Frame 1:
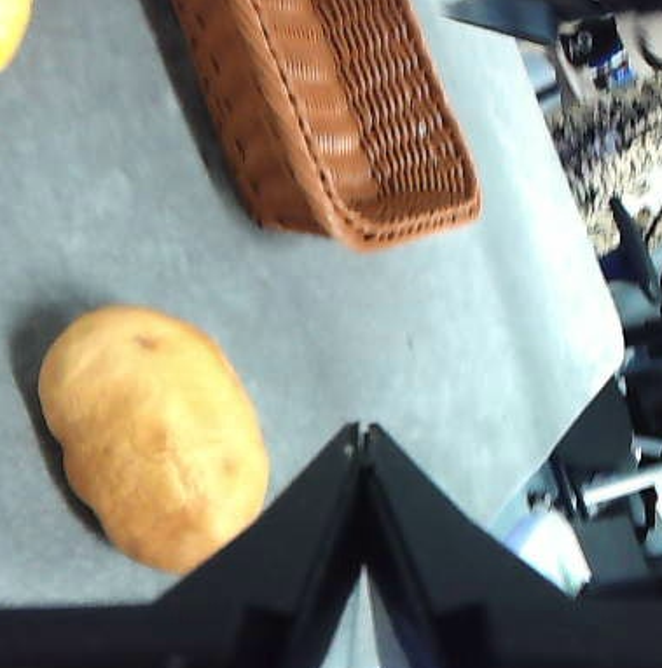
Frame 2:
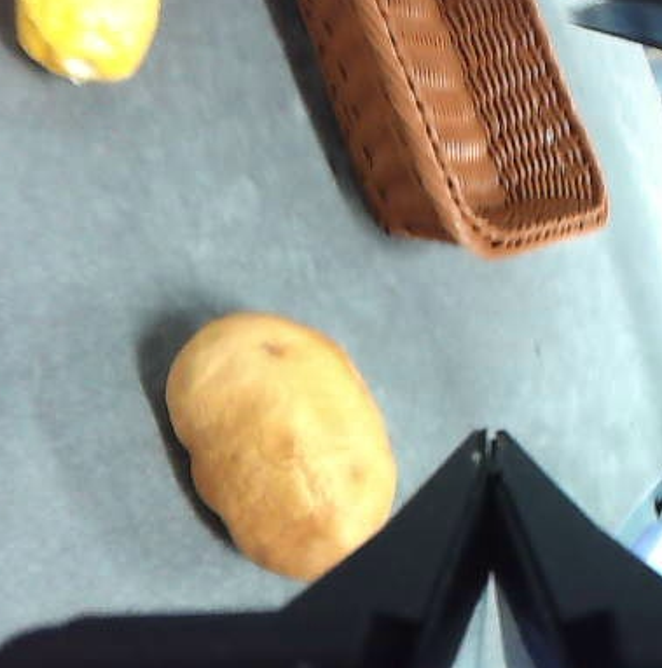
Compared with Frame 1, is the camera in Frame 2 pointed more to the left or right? Left.
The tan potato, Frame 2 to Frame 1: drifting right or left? Left.
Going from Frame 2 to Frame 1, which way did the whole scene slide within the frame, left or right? Left.
